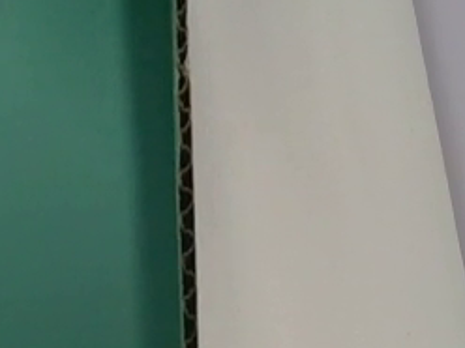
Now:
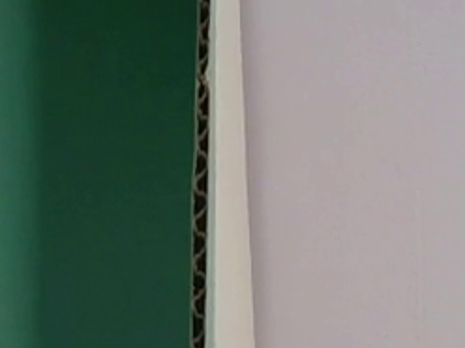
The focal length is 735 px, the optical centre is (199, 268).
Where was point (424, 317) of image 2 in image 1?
out of view
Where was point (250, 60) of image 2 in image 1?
[443, 96]
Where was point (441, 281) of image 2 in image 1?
out of view
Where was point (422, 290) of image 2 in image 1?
out of view
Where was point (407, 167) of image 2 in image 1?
out of view
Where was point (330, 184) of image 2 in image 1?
out of view
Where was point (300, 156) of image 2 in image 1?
out of view
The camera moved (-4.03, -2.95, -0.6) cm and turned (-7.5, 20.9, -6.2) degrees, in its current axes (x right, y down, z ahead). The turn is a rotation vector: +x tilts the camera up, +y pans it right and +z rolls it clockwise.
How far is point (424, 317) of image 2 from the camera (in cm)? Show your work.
Match in image 1: out of view, so can't triangulate
Estimated depth: about 50.3 cm
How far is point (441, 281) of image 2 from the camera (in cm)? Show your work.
Match in image 1: out of view, so can't triangulate
Estimated depth: about 49.6 cm
